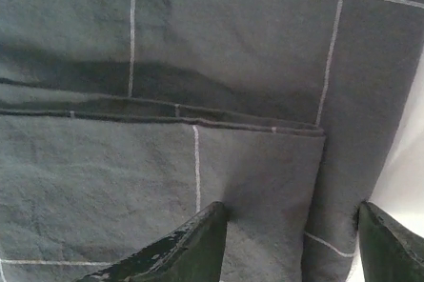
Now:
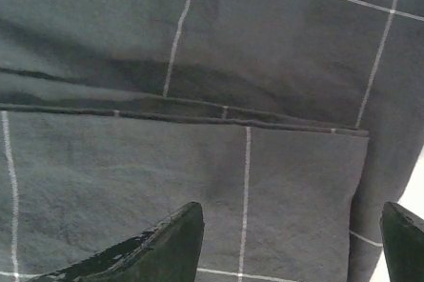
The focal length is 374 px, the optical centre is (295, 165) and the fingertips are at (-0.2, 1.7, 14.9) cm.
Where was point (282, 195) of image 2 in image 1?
[233, 196]
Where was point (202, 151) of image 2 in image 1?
[151, 151]
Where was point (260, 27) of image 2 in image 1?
[211, 19]
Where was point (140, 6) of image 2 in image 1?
[82, 7]
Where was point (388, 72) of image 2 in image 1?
[344, 62]
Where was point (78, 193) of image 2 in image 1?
[46, 189]
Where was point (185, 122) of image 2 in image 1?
[132, 121]
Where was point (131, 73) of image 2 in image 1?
[94, 74]
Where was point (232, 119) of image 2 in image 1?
[181, 118]
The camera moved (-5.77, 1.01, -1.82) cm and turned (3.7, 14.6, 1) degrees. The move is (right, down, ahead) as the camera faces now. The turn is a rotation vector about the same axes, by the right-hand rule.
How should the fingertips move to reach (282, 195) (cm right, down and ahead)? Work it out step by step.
Same point in image 1: (233, 196)
Lens distortion: small
Corrected for the turn = (233, 196) rotated by (-3.7, -14.6, -1) degrees = (128, 226)
Parallax in x = 128 − 282 = -154 px
Pixels from centre = 128 − 295 = -167 px
Depth = (focal length × move right − pixels from centre × move ahead) / parallax = (374 × (-5.77) − (-167) × (-1.82)) / (-154) = (-2157.98 − 303.94) / (-154) = -2461.92 / (-154) = 16.0 cm
Right of the camera = (x − centre x) × depth / focal length = (282 − 295) × 16.0 / 374 = -0.6 cm
Down from the camera = (y − centre y) × depth / focal length = (195 − 165) × 16.0 / 374 = 1.3 cm
Offset = (right, down, depth) − fingertips = (-0.6, 1.3, 16.0) − (-0.2, 1.7, 14.9) = (-0.4, -0.4, 1.1) cm
Would closing now pinch that exact spot? maybe
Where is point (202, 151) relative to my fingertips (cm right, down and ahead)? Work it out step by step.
Same point in image 1: (151, 151)
Lens distortion: small
Corrected for the turn = (151, 151) rotated by (-3.7, -14.6, -1) degrees = (27, 179)
Parallax in x = 27 − 202 = -175 px
Pixels from centre = 27 − 295 = -268 px
Depth = (focal length × move right − pixels from centre × move ahead) / parallax = (374 × (-5.77) − (-268) × (-1.82)) / (-175) = (-2157.98 − 487.76) / (-175) = -2645.74 / (-175) = 15.1 cm
Right of the camera = (x − centre x) × depth / focal length = (202 − 295) × 15.1 / 374 = -3.8 cm
Down from the camera = (y − centre y) × depth / focal length = (151 − 165) × 15.1 / 374 = -0.6 cm
Offset = (right, down, depth) − fingertips = (-3.8, -0.6, 15.1) − (-0.2, 1.7, 14.9) = (-3.6, -2.3, 0.2) cm
Would closing now pinch that exact spot? no
